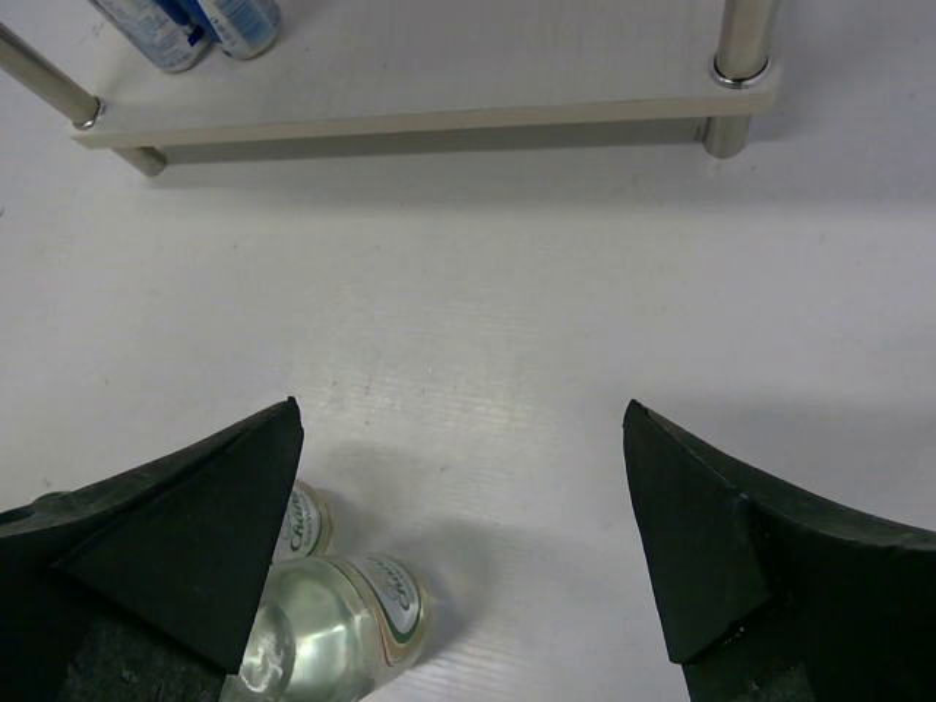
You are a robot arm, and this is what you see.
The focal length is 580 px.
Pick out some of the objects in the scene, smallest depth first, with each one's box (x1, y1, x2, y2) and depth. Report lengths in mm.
- green glass bottle: [221, 556, 430, 702]; 220 mm
- green glass bottle: [272, 481, 332, 563]; 313 mm
- white shelf rack: [69, 0, 781, 158]; 377 mm
- blue and silver can: [89, 0, 211, 73]; 391 mm

